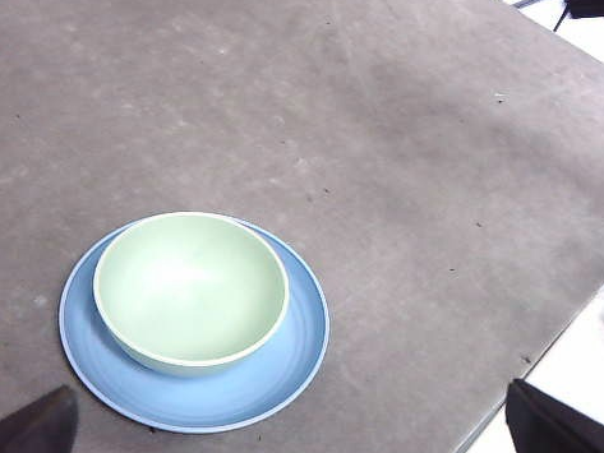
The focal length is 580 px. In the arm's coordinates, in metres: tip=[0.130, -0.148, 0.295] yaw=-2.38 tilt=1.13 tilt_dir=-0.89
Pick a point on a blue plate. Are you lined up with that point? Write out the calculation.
Blue plate: pixel (240, 396)
Spot straight below the gripper: below the image
Offset right in the image ≈ 0.005 m
Offset up in the image ≈ 0.156 m
Image right, in the arm's axes = (cos(yaw), sin(yaw)) = (cos(-2.38), sin(-2.38)) = (-0.724, -0.690)
Image up, in the arm's axes = (-sin(yaw), cos(yaw)) = (0.690, -0.724)
Move = offset right · image right + offset up · image up = 0.005 · (-0.724, -0.690) + 0.156 · (0.690, -0.724) = (0.104, -0.116) m
Goal = tip + move = (0.130, -0.148) + (0.104, -0.116) = (0.234, -0.264) m
Distance to move = √(0.104² + (-0.116)²) = 0.156 m
Lined up (within 0.02 m)? 0.156 ≥ 0.02, so no
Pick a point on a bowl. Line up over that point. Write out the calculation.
Bowl: pixel (189, 285)
Spot straight below the gripper: below the image
Offset right in the image ≈ -0.043 m
Offset up in the image ≈ 0.251 m
Image right, in the arm's axes = (cos(yaw), sin(yaw)) = (cos(-2.38), sin(-2.38)) = (-0.724, -0.690)
Image up, in the arm's axes = (-sin(yaw), cos(yaw)) = (0.690, -0.724)
Move = offset right · image right + offset up · image up = -0.043 · (-0.724, -0.690) + 0.251 · (0.690, -0.724) = (0.204, -0.152) m
Goal = tip + move = (0.130, -0.148) + (0.204, -0.152) = (0.334, -0.300) m
Distance to move = √(0.204² + (-0.152)²) = 0.254 m
Lined up before moving (within 0.02 m)? 0.254 ≥ 0.02, so no
